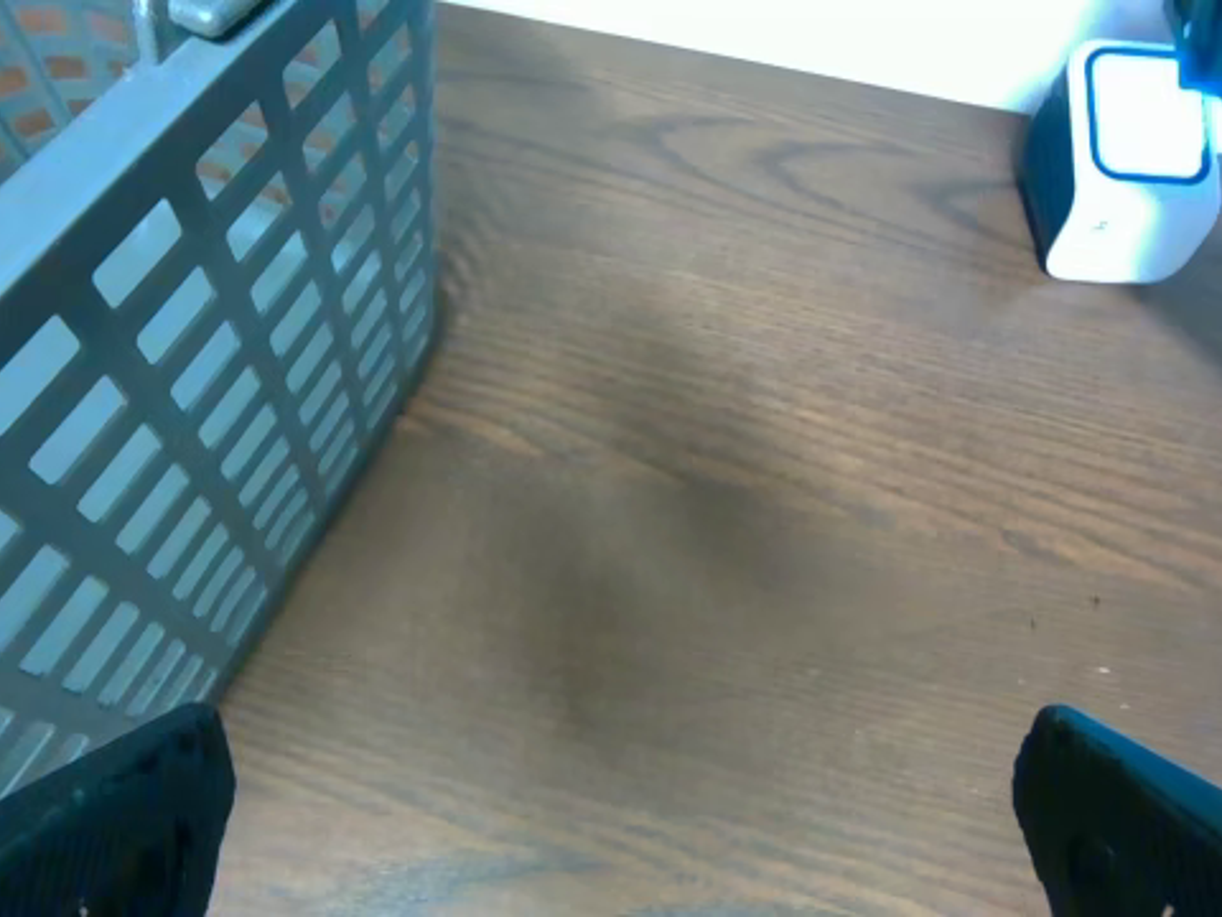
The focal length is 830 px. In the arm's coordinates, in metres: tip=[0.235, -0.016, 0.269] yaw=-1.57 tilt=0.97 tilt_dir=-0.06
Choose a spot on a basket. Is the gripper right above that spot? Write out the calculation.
Basket: pixel (115, 309)
Going straight down, the gripper lands at: (551, 871)
Error right in the image ≈ -0.108 m
Error up in the image ≈ 0.101 m
Image right, in the arm's axes = (cos(yaw), sin(yaw)) = (cos(-1.57), sin(-1.57)) = (0.001, -1.000)
Image up, in the arm's axes = (-sin(yaw), cos(yaw)) = (1.000, 0.001)
Move = error right · image right + error up · image up = -0.108 · (0.001, -1.000) + 0.101 · (1.000, 0.001) = (0.101, 0.108) m
Target = tip + move = (0.235, -0.016) + (0.101, 0.108) = (0.336, 0.092) m
Distance to move = √(0.101² + 0.108²) = 0.148 m
Lined up (within 0.02 m)? 0.148 ≥ 0.02, so no
